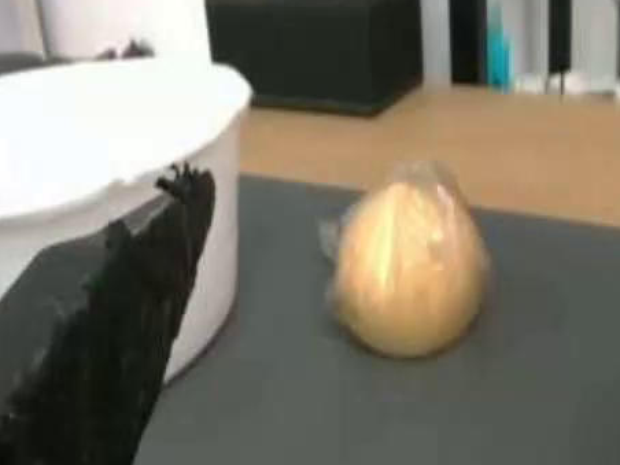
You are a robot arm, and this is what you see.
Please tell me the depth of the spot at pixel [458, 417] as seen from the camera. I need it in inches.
approximately 11.7 inches
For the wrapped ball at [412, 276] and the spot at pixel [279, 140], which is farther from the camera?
the spot at pixel [279, 140]
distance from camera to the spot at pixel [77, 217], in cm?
approximately 28.9 centimetres
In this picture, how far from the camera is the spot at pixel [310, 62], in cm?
approximately 67.8 centimetres
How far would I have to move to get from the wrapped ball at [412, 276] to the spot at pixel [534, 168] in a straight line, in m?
approximately 0.232 metres
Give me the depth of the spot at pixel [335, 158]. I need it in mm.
approximately 581 millimetres
